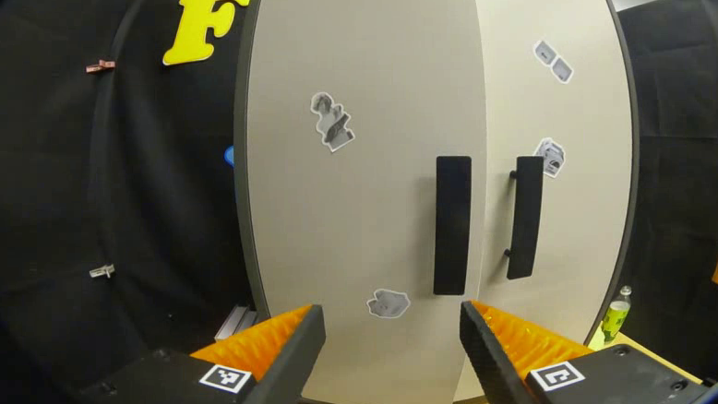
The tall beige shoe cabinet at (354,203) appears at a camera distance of 302 mm.
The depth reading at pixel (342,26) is 261 mm.
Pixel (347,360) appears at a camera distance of 353 mm.
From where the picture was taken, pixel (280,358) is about 101 mm away.
